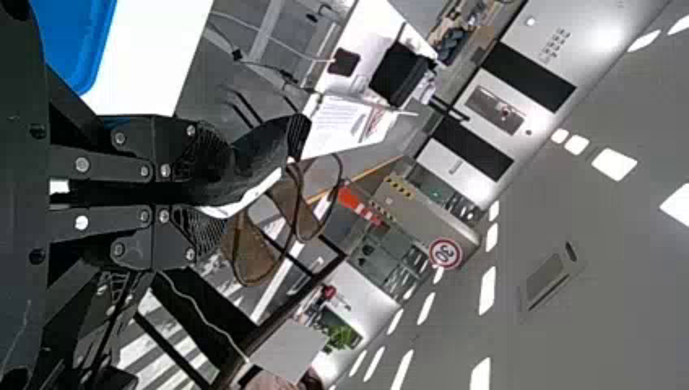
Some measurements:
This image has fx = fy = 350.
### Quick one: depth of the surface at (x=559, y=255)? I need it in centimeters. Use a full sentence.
In this image, the depth of the surface at (x=559, y=255) is roughly 401.8 centimeters.

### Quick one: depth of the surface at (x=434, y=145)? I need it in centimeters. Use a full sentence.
In this image, the depth of the surface at (x=434, y=145) is roughly 878.1 centimeters.

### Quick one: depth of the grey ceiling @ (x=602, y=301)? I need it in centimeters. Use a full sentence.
In this image, the depth of the grey ceiling @ (x=602, y=301) is roughly 282.3 centimeters.

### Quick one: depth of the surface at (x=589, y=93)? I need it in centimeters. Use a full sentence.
In this image, the depth of the surface at (x=589, y=93) is roughly 763.3 centimeters.

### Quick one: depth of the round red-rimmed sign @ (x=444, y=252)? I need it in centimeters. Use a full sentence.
In this image, the depth of the round red-rimmed sign @ (x=444, y=252) is roughly 519.1 centimeters.

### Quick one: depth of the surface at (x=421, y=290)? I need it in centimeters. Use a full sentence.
In this image, the depth of the surface at (x=421, y=290) is roughly 951.7 centimeters.

